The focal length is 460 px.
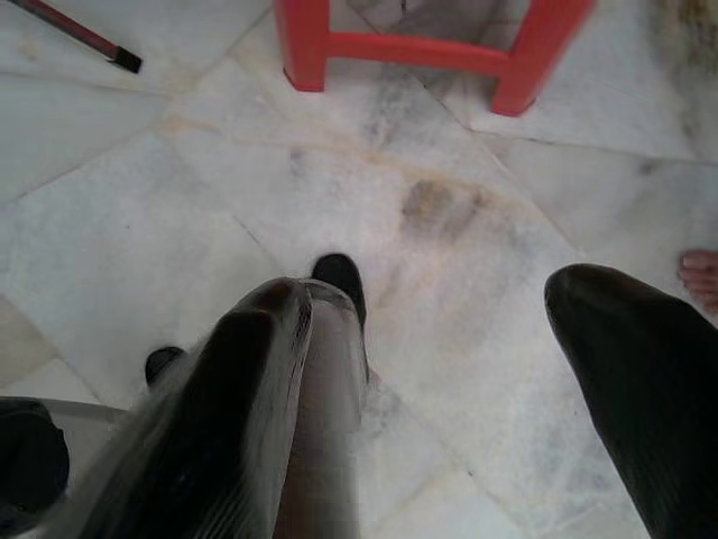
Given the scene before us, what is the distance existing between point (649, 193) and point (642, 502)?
668 millimetres

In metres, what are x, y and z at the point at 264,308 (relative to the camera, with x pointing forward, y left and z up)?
(0.078, 0.016, -0.007)

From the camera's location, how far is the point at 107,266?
0.640 m

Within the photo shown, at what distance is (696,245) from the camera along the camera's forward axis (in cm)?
62.4

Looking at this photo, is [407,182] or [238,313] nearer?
[238,313]

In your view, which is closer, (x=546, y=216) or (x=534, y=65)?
(x=534, y=65)

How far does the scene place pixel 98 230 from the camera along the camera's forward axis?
25.17 inches

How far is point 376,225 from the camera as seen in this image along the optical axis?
2.068ft

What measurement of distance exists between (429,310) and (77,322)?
497mm

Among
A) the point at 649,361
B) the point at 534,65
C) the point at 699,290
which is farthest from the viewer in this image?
the point at 699,290

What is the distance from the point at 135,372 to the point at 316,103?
1.494 feet

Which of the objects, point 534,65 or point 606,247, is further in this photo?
point 606,247

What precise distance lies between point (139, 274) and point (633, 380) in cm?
66.9

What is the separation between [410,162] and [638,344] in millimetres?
579

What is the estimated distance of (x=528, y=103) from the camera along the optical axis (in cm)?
58.7

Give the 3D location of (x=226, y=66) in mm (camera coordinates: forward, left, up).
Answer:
(628, 185, 276)

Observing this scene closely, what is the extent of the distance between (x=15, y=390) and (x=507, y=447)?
0.703 m

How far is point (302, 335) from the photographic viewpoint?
0.095 meters

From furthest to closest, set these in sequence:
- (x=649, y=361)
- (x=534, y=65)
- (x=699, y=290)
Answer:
(x=699, y=290) > (x=534, y=65) > (x=649, y=361)

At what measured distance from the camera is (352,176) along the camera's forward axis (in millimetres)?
629

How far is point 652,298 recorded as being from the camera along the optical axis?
7.4 cm

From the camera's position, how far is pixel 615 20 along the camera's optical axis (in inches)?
24.15

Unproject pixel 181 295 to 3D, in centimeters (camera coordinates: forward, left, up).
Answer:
(63.9, 25.1, -4.2)
